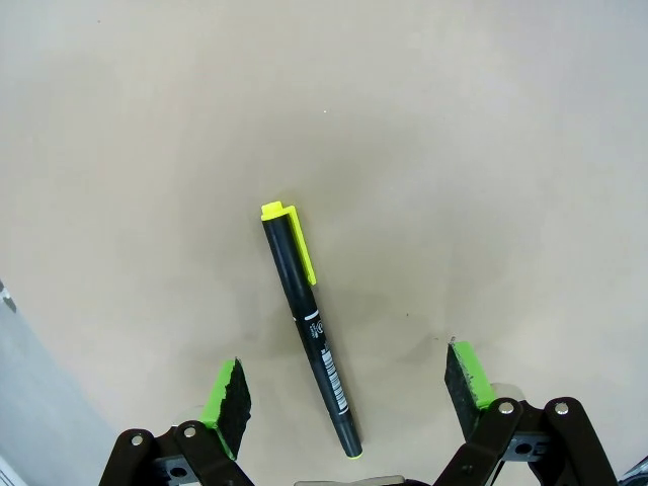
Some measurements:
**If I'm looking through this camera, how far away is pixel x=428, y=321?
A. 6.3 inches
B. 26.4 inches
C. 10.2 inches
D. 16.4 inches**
A.

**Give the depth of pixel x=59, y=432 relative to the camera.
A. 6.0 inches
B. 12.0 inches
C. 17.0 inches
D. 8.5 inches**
D.

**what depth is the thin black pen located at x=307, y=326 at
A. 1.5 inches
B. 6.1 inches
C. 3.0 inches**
B.

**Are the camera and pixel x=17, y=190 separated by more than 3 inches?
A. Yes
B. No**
A.

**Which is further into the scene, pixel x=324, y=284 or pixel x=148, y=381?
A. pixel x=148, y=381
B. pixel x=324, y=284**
A.

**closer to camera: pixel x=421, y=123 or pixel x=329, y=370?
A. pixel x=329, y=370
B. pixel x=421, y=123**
B.

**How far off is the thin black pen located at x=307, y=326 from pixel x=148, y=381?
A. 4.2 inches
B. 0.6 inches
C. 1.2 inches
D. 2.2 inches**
A.

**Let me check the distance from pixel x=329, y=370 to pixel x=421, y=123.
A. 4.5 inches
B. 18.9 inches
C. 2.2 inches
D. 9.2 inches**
A.

